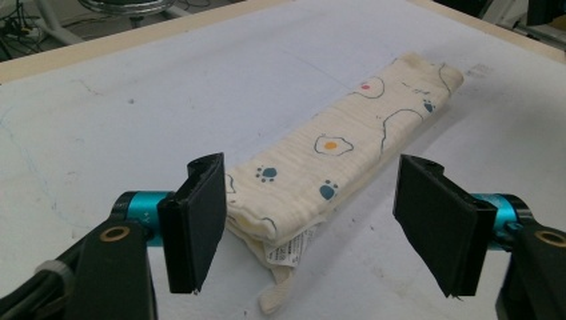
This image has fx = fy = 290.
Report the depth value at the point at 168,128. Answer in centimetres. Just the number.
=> 25.6
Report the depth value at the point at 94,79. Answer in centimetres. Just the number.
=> 29.1
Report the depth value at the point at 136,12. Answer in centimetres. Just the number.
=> 83.1
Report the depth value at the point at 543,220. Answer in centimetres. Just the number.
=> 23.1
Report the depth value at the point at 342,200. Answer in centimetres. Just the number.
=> 20.9
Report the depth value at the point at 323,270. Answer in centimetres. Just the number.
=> 18.6
